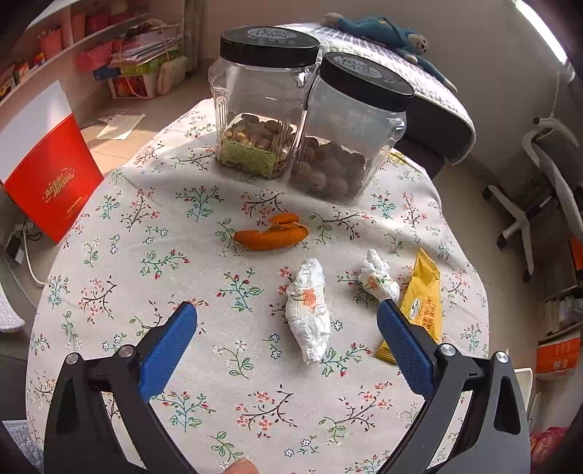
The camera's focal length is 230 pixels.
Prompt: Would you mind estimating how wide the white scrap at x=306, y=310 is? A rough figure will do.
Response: Around 36 mm, I'd say.

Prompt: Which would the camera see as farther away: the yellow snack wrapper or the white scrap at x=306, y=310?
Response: The farther one is the yellow snack wrapper.

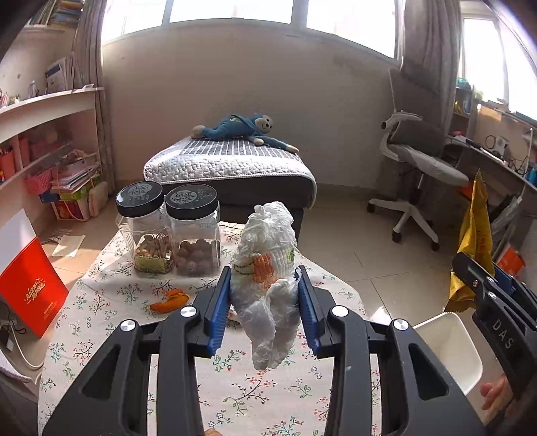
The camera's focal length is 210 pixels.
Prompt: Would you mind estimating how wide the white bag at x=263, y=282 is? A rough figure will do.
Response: Around 35 mm, I'd say.

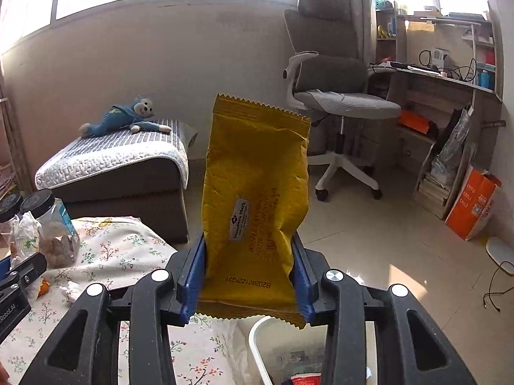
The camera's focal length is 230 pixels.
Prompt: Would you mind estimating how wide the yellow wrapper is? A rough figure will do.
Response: Around 50 mm, I'd say.

